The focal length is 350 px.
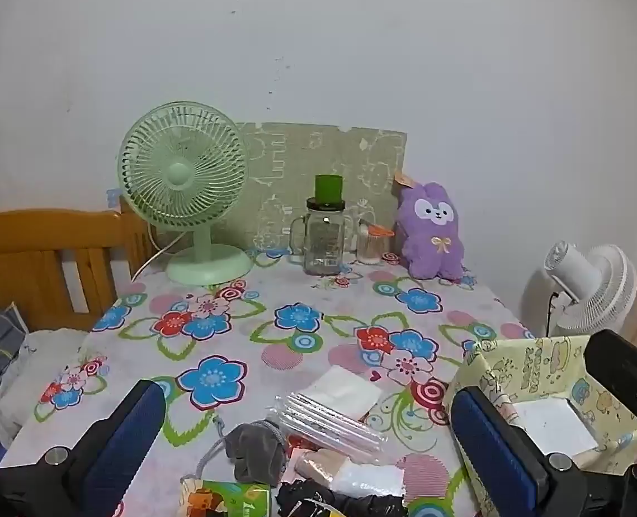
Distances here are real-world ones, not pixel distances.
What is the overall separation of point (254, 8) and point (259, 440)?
0.762 metres

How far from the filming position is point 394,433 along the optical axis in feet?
1.023

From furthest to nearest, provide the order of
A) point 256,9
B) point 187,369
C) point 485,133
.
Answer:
point 485,133 → point 256,9 → point 187,369

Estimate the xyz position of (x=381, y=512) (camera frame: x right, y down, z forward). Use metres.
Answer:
(0.045, 0.173, 0.187)

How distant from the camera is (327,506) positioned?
0.194 m

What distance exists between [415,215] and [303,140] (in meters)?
0.281

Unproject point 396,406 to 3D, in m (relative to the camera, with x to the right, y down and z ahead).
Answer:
(0.087, 0.161, 0.348)

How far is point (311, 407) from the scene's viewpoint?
277mm

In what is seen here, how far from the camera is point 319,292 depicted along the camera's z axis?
59.2 centimetres

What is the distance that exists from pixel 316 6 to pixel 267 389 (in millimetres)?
724

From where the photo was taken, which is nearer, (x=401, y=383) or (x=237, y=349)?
(x=401, y=383)

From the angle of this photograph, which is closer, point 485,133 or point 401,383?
point 401,383

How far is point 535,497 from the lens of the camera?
0.051 metres

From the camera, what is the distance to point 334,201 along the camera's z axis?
2.042ft

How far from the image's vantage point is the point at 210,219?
551 millimetres

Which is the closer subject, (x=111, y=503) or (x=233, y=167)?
(x=111, y=503)

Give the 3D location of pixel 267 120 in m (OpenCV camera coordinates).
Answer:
(-0.106, -0.292, 0.679)

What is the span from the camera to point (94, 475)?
5.5 cm

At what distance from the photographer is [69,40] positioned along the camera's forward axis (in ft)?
1.756

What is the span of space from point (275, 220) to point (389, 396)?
1.628 feet

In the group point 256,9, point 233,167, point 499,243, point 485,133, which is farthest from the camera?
point 499,243

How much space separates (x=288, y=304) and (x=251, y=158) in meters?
0.342

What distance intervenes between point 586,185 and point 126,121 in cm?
122.1
